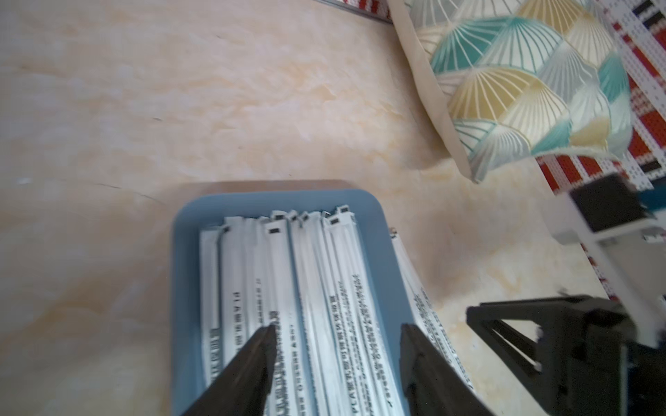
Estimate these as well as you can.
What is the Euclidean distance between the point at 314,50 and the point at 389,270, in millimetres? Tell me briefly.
About 314 millimeters.
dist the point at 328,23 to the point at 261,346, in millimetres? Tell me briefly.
About 452 millimeters, straight-line.
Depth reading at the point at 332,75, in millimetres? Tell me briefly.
Estimated at 346 millimeters.
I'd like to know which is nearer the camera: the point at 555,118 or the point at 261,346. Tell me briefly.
Looks like the point at 261,346.
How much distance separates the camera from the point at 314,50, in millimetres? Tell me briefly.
Depth: 350 millimeters.
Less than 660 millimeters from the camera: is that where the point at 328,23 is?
Yes
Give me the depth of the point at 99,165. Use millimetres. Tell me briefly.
190 millimeters, roughly.
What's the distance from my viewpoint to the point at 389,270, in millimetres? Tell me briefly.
Around 232 millimeters.
